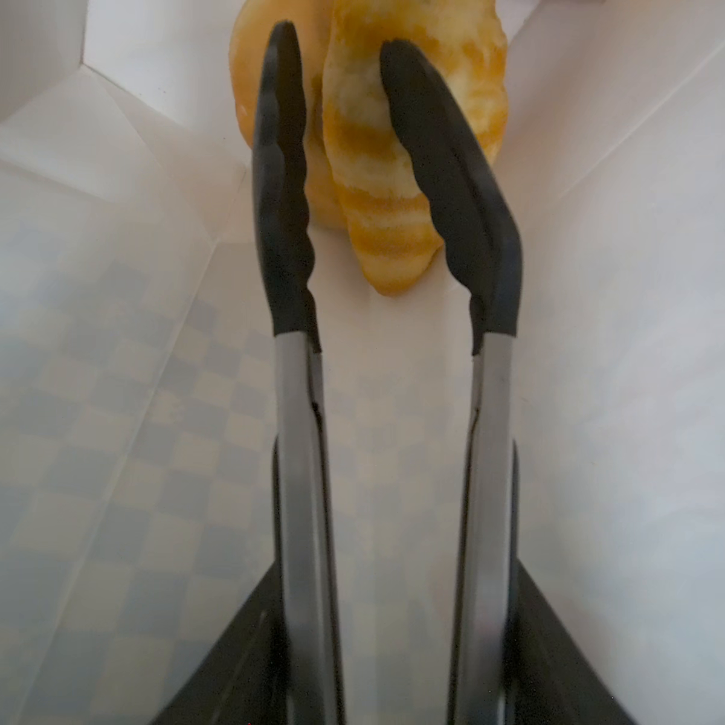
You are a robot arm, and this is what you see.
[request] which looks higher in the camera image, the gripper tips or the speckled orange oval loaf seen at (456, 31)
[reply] The speckled orange oval loaf seen at (456, 31)
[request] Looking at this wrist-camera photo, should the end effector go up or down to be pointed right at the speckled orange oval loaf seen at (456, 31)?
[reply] Up
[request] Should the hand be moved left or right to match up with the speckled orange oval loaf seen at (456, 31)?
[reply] Right
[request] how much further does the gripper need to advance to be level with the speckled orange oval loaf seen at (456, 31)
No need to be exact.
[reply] 9 centimetres
